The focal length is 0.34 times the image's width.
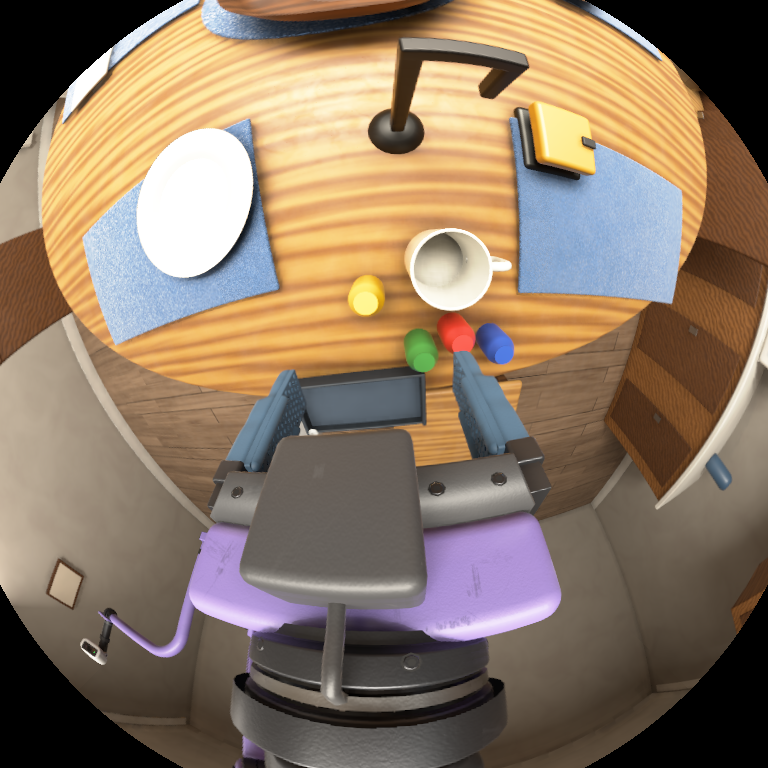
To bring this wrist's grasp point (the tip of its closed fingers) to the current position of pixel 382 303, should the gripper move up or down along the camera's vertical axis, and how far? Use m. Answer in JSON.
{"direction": "up", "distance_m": 0.090}

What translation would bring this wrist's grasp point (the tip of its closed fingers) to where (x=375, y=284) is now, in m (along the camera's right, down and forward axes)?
(-0.004, -0.112, 0.128)

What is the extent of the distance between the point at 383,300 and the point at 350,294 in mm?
39

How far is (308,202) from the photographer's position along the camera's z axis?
0.867ft

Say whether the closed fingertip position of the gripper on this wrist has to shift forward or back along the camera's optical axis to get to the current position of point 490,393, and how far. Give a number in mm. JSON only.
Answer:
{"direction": "back", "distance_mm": 48}

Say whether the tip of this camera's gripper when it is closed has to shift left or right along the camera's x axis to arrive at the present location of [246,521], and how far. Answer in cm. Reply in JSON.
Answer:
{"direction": "left", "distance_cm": 3.4}

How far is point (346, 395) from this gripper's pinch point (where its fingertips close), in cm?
26.8

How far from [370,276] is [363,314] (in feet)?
0.207

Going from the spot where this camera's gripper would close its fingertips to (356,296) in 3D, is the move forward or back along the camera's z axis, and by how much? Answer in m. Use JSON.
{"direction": "forward", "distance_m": 0.120}

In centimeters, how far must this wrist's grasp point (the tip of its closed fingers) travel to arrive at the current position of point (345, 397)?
27.1

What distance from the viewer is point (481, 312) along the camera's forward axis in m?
0.351

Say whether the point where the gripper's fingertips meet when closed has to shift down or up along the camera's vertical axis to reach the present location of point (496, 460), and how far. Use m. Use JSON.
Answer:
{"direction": "down", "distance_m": 0.025}

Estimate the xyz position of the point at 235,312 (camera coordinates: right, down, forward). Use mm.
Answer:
(-226, -109, 343)

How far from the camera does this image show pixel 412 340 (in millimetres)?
341

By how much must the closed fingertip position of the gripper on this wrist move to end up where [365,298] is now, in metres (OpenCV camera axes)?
(-0.015, -0.092, 0.122)

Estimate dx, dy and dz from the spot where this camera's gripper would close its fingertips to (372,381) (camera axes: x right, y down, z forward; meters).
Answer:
(-0.011, -0.001, 0.223)

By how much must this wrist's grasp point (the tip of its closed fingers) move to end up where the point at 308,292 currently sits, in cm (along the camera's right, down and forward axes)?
(-9.8, -12.3, 17.5)

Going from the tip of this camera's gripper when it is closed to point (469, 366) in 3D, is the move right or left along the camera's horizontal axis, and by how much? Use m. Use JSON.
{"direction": "right", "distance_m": 0.050}

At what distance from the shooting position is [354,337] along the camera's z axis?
373 millimetres

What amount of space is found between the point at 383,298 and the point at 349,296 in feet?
0.130
